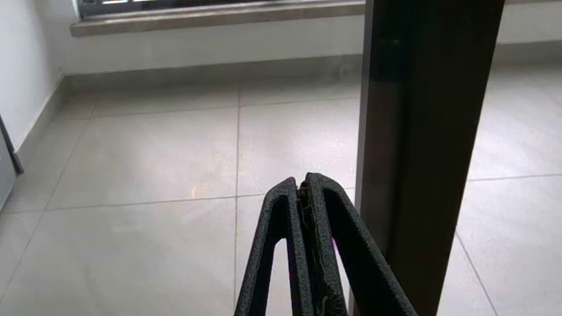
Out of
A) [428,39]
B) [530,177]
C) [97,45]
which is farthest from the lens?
[97,45]

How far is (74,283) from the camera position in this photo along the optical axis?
51.59 inches

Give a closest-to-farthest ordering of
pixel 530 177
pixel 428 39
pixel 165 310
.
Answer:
pixel 428 39 < pixel 165 310 < pixel 530 177

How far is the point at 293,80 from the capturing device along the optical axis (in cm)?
213.1

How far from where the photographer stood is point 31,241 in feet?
4.741

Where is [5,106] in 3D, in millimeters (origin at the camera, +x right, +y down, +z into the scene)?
(-955, -178, 1761)

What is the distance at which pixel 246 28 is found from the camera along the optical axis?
217.9cm

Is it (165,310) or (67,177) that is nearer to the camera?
(165,310)

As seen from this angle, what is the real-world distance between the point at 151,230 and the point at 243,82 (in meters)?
0.877

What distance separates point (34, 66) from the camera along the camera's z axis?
2.031 metres

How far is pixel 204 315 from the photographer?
121.5cm

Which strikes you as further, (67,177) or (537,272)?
(67,177)

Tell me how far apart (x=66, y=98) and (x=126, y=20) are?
421 mm

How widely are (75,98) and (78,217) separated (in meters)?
0.753

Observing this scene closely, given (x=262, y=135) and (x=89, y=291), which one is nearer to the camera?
(x=89, y=291)

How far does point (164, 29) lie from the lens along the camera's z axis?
2.175 m

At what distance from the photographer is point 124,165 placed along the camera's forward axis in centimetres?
172.4

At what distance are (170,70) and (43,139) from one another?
649 millimetres

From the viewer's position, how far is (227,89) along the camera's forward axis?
2.103m

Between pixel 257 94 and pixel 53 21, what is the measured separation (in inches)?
36.53

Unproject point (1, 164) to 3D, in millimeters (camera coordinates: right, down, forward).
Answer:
(-888, 20, 1596)

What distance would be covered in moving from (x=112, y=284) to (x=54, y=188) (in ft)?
1.685

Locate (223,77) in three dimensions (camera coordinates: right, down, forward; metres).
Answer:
(-0.243, -0.334, 2.175)
